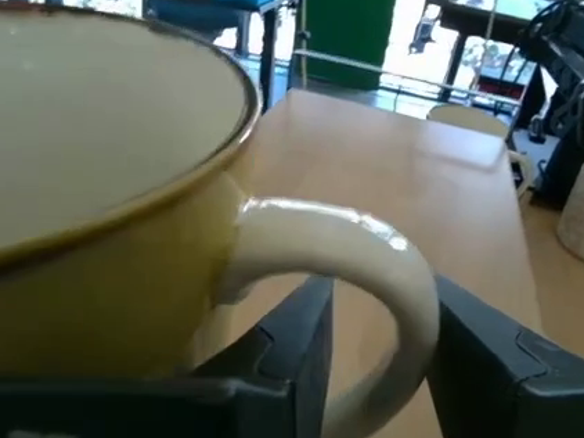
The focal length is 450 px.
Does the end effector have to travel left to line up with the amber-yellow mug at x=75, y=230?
Yes
